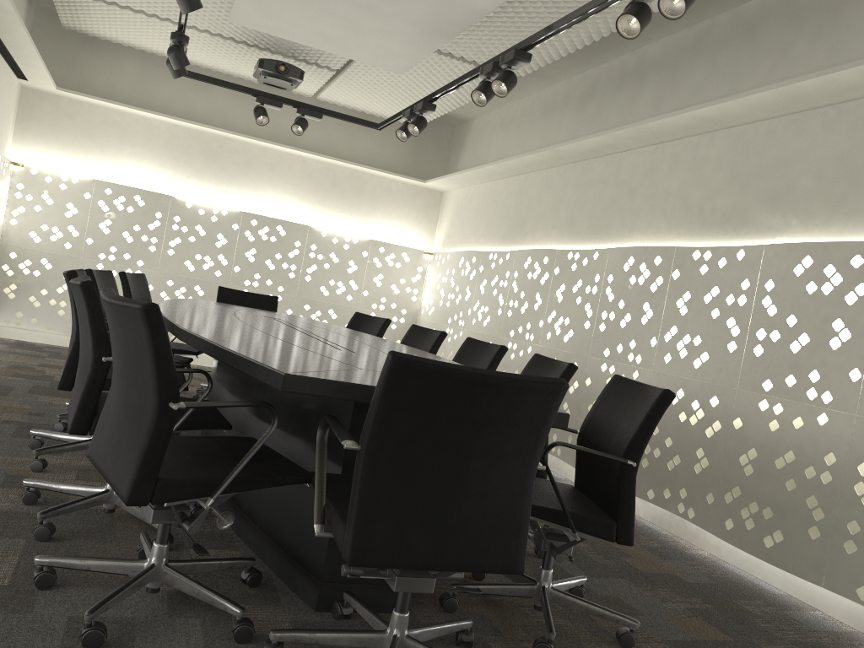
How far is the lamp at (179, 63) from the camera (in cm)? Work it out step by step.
Endpoints: (171, 44), (181, 76)
Actual size ≈ 19.6 cm
Size in the image = sqrt((181 - 171)^2 + (76 - 44)^2) = 34 px
Focal length ≈ 750 px
Depth = focal length * actual size / size in the image = 750 * 19.6 / 34 = 432.4 cm
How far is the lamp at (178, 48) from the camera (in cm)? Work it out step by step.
Endpoints: (179, 29), (180, 72)
Actual size ≈ 23.1 cm
Size in the image = sqrt((180 - 179)^2 + (72 - 29)^2) = 43 px
Depth = focal length * actual size / size in the image = 750 * 23.1 / 43 = 402.9 cm
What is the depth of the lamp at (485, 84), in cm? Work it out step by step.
Endpoints: (494, 60), (478, 106)
Actual size ≈ 23.4 cm
Size in the image = sqrt((494 - 478)^2 + (106 - 60)^2) = 49 px
Depth = focal length * actual size / size in the image = 750 * 23.4 / 49 = 358.2 cm
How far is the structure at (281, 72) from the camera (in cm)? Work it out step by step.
Endpoints: (254, 67), (303, 79)
Actual size ≈ 36.6 cm
Size in the image = sqrt((303 - 254)^2 + (79 - 67)^2) = 50 px
Depth = focal length * actual size / size in the image = 750 * 36.6 / 50 = 549.0 cm
